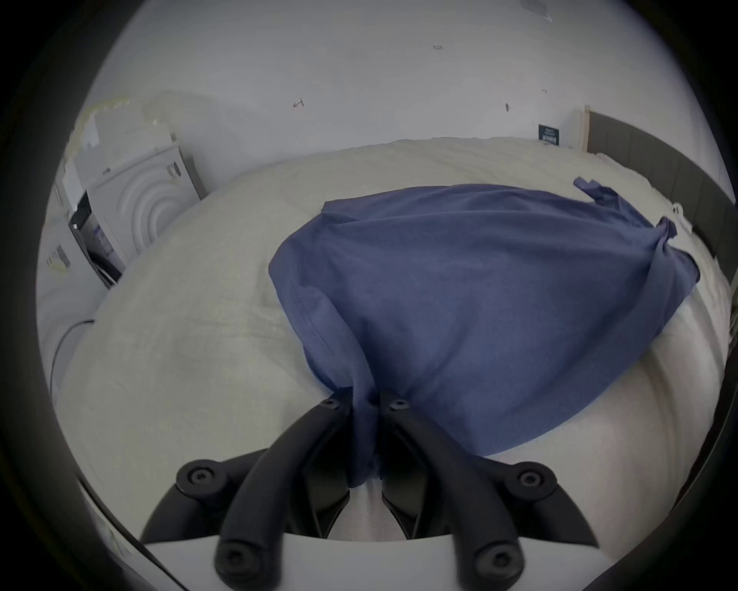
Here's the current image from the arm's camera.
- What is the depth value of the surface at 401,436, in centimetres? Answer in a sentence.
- The camera is separated from the surface at 401,436 by 6.8 centimetres.
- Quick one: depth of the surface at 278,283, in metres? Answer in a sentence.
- The surface at 278,283 lies at roughly 0.167 metres from the camera.
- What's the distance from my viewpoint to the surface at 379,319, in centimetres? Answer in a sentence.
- The distance between the lens and the surface at 379,319 is 13.6 centimetres.
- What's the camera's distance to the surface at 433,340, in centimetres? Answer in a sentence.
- Seen from the camera, the surface at 433,340 lies at a depth of 12.1 centimetres.
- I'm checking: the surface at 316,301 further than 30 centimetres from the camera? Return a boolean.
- False
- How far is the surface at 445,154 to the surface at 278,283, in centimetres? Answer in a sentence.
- The direct distance between the surface at 445,154 and the surface at 278,283 works out to 47.4 centimetres.
